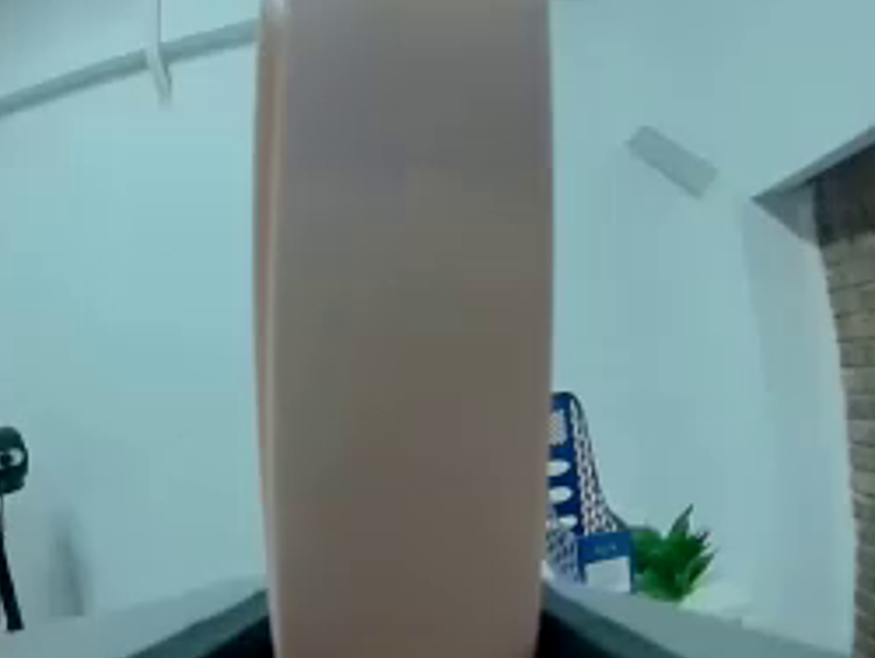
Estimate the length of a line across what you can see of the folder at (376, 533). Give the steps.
Physical span ≈ 4.0 cm
Edge pixels: (267, 533), (540, 533)
Span in the image = 540 - 267 = 273 px
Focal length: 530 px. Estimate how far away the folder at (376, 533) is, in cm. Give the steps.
Depth = focal length × physical span / span in the image = 530 × 4.0 / 273 = 7.8 cm
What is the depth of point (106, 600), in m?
1.233
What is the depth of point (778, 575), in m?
0.980
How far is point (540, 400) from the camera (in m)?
0.074
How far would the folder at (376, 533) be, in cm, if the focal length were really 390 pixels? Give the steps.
Depth = focal length × physical span / span in the image = 390 × 4.0 / 273 = 5.7 cm
